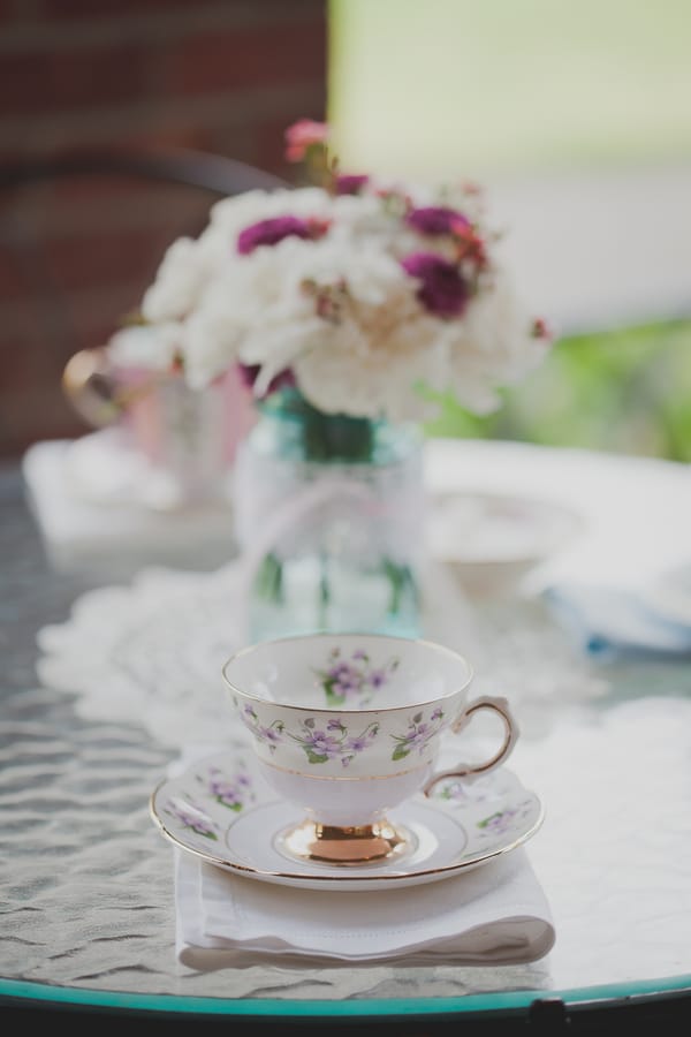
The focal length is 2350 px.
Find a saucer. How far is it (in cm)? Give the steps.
Location: (260, 819)
Opposite edges: (153, 819), (533, 833)
Span in pixels = sqrt((533 - 153)**2 + (833 - 819)**2) = 380 px
True span ~ 15.4 cm
Distance = focal length * true span / span in pixels = 2350 * 15.4 / 380 = 95.2 cm
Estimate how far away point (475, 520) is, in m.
1.35
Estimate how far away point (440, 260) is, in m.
1.12
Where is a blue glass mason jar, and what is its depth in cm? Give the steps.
Location: (329, 521)
Opposite edges: (295, 390), (350, 631)
Span in pixels = sqrt((350 - 295)**2 + (631 - 390)**2) = 247 px
True span ~ 12.3 cm
Distance = focal length * true span / span in pixels = 2350 * 12.3 / 247 = 117.0 cm
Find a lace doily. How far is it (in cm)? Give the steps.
Location: (207, 626)
Opposite edges: (42, 653), (576, 653)
Span in pixels = 576 - 42 = 534 px
True span ~ 27.4 cm
Distance = focal length * true span / span in pixels = 2350 * 27.4 / 534 = 120.6 cm
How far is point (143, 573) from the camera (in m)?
1.34
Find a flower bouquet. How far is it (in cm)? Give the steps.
Location: (342, 369)
Opposite edges: (328, 127), (332, 628)
Span in pixels = sqrt((332 - 328)**2 + (628 - 127)**2) = 501 px
True span ~ 24.6 cm
Distance = focal length * true span / span in pixels = 2350 * 24.6 / 501 = 115.4 cm
